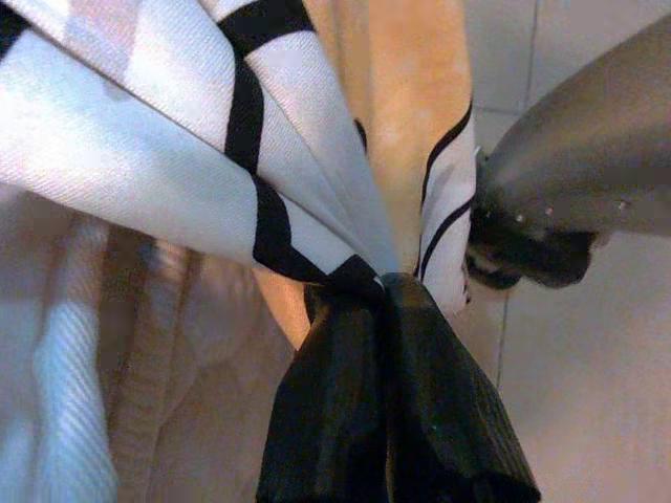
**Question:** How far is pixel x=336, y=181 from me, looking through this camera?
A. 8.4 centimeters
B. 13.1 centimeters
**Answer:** A.

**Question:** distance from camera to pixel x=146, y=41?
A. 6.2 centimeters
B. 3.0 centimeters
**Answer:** A.

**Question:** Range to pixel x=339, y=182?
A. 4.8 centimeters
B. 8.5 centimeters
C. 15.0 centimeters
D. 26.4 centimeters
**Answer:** B.

